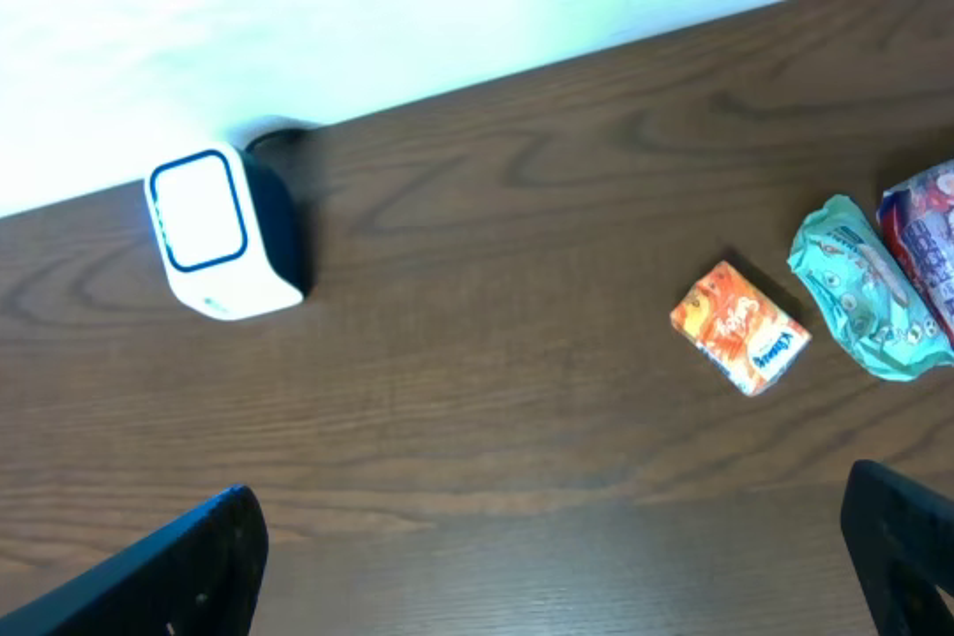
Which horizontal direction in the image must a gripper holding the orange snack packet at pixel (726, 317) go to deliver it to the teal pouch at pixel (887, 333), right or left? right
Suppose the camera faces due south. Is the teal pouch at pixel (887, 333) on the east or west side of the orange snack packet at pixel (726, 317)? west
